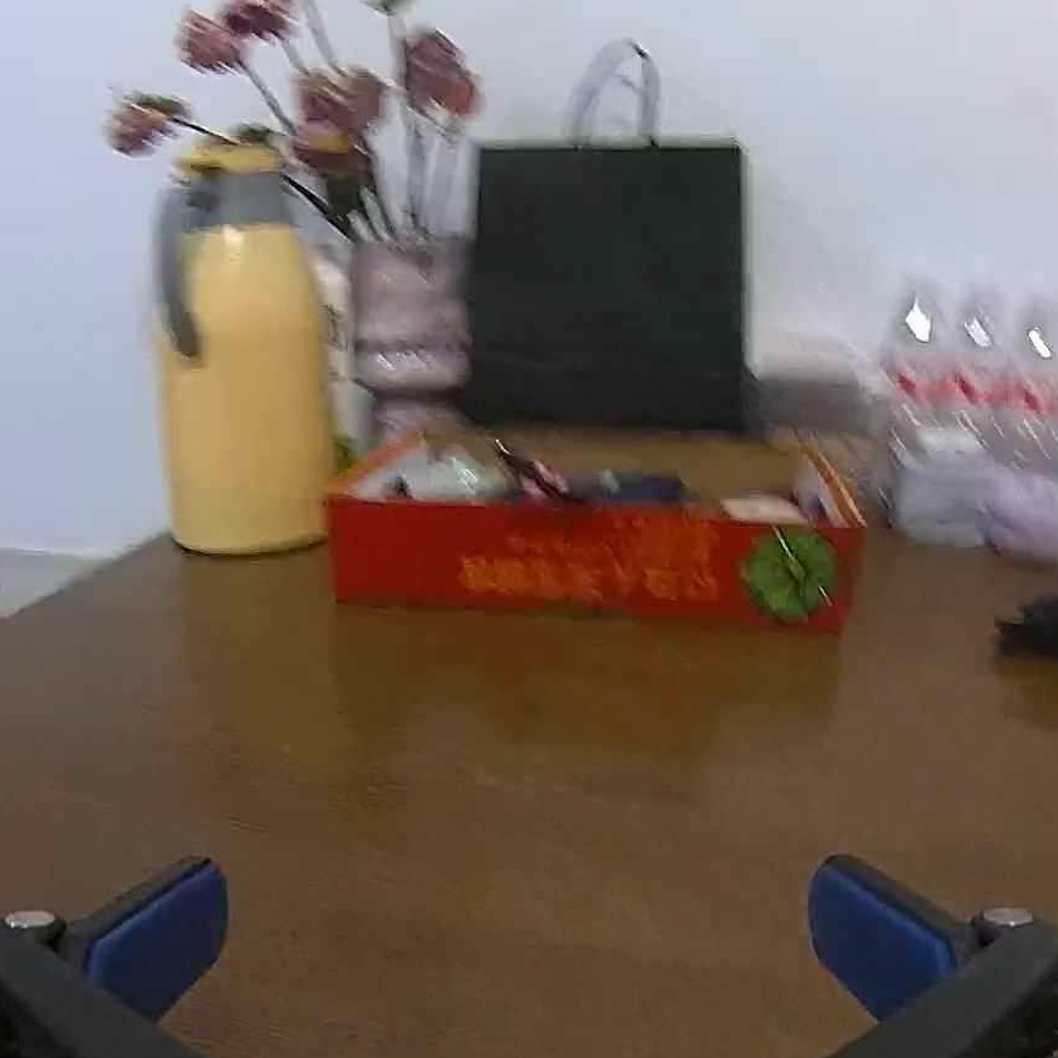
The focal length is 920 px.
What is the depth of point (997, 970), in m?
0.076
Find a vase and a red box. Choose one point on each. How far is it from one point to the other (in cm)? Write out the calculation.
Vase: at (412, 322), depth ≈ 79.3 cm
Red box: at (691, 560), depth ≈ 51.9 cm
Difference across the image ≈ 31.4 cm
Depth difference = 79.3 - 51.9 = 27.4 cm
Distance = √(difference across the image² + depth difference²) = √(31.4² + 27.4²) = 41.7 cm
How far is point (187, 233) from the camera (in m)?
0.591
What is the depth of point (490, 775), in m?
0.393
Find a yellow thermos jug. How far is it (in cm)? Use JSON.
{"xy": [241, 316], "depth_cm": 60.4}
